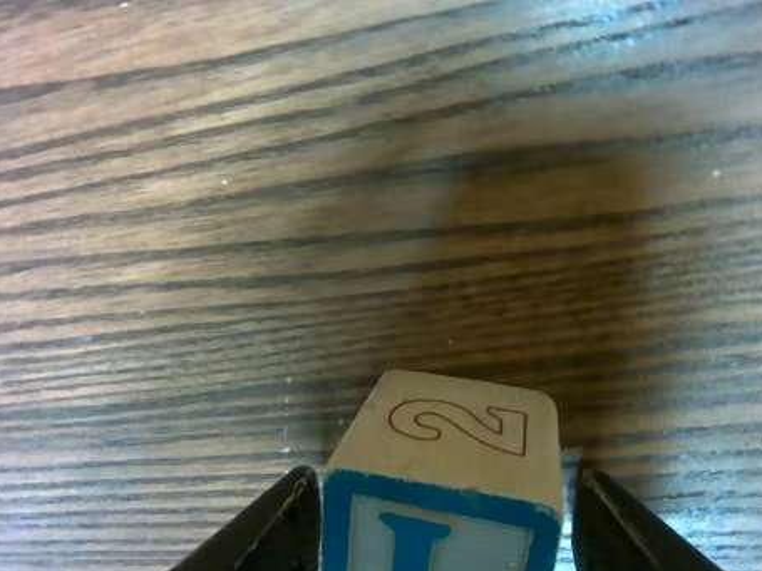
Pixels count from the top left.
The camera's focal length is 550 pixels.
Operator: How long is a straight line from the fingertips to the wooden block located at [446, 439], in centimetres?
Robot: 2.3
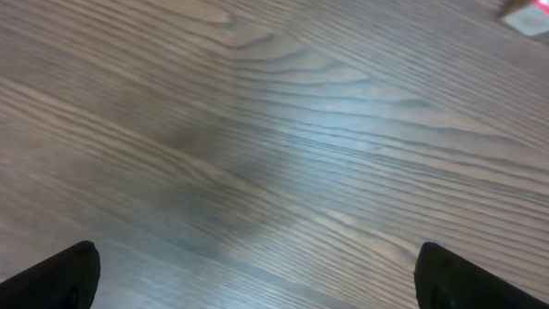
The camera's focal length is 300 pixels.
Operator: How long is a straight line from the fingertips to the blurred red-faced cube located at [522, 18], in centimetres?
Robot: 29.3
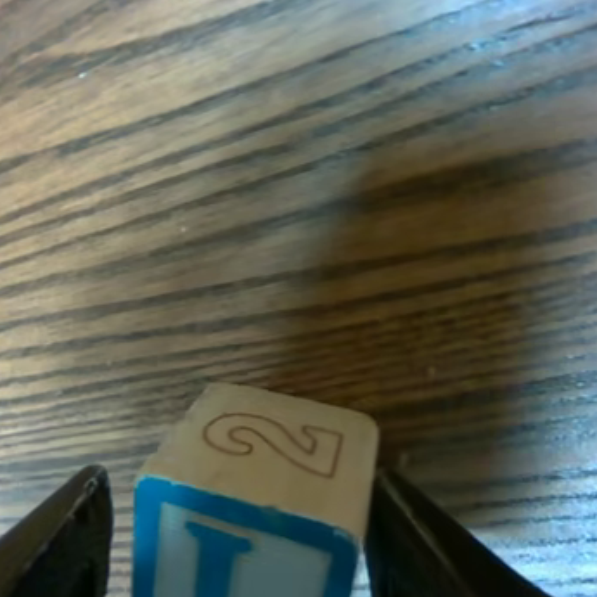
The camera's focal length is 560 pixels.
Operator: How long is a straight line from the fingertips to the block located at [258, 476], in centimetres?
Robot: 2.5
